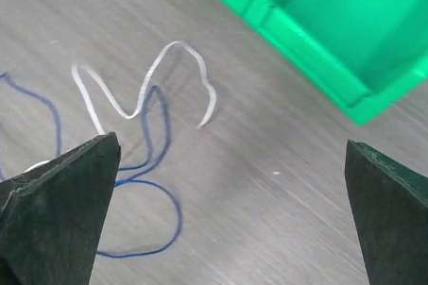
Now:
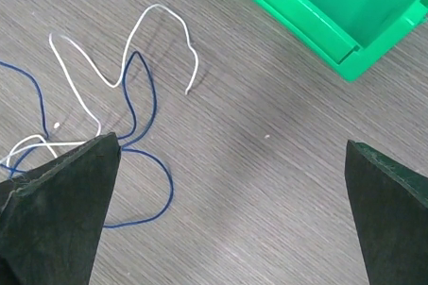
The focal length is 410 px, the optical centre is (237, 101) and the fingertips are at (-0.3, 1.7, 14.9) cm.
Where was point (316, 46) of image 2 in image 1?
[328, 90]
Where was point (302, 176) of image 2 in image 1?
[309, 214]
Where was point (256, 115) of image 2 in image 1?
[267, 153]
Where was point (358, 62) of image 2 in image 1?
[369, 108]
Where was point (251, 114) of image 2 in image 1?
[262, 152]
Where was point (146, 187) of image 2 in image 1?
[155, 219]
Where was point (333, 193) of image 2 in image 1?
[338, 233]
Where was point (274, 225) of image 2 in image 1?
[279, 261]
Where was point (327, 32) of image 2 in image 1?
[339, 77]
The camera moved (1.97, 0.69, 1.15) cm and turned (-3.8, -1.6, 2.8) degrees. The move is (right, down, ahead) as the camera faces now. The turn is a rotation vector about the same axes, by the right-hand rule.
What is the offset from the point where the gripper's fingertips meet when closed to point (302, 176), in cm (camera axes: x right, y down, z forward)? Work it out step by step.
In image 1: (309, 214)
Lens distortion: small
Corrected for the turn = (309, 214) rotated by (3.8, 1.6, -2.8) degrees = (324, 182)
Shift in x = 324 − 302 = 22 px
Pixels from centre = 324 − 237 = 87 px
Depth = (focal length × move right − pixels from centre × move ahead) / shift = (410 × 1.97 − 87 × 1.15) / 22 = (807.7 − 100.05) / 22 = 707.65 / 22 = 32.2 cm
Right of the camera = (x − centre x) × depth / focal length = (302 − 237) × 32.2 / 410 = 5.1 cm
Down from the camera = (y − centre y) × depth / focal length = (176 − 101) × 32.2 / 410 = 5.9 cm
Offset = (right, down, depth) − fingertips = (5.1, 5.9, 32.2) − (-0.3, 1.7, 14.9) = (5.4, 4.2, 17.3) cm
Would closing now pinch that exact spot? no
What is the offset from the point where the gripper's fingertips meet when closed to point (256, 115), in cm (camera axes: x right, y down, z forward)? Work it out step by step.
In image 1: (267, 153)
Lens distortion: small
Corrected for the turn = (267, 153) rotated by (3.8, 1.6, -2.8) degrees = (280, 124)
Shift in x = 280 − 256 = 24 px
Pixels from centre = 280 − 237 = 43 px
Depth = (focal length × move right − pixels from centre × move ahead) / shift = (410 × 1.97 − 43 × 1.15) / 24 = (807.7 − 49.45) / 24 = 758.25 / 24 = 31.6 cm
Right of the camera = (x − centre x) × depth / focal length = (256 − 237) × 31.6 / 410 = 1.5 cm
Down from the camera = (y − centre y) × depth / focal length = (115 − 101) × 31.6 / 410 = 1.1 cm
Offset = (right, down, depth) − fingertips = (1.5, 1.1, 31.6) − (-0.3, 1.7, 14.9) = (1.8, -0.6, 16.7) cm
Would closing now pinch that exact spot? no
